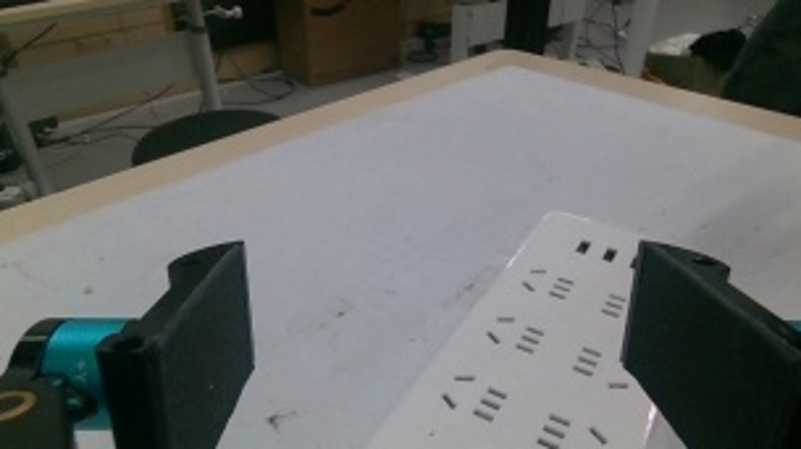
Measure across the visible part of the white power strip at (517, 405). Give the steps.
Physical size ≈ 8.5 cm
Edges: (420, 375), (641, 444)
Size in pixels = √((641 - 420)² + (444 - 375)²) = 232 px
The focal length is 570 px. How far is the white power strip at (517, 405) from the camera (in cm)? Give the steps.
Distance from the camera = focal length × physical size / size in pixels = 570 × 8.5 / 232 = 20.9 cm
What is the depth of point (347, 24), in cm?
260.3
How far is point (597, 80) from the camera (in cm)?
63.3
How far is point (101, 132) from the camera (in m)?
2.226
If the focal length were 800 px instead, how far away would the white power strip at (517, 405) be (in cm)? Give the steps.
Distance from the camera = focal length × physical size / size in pixels = 800 × 8.5 / 232 = 29.3 cm
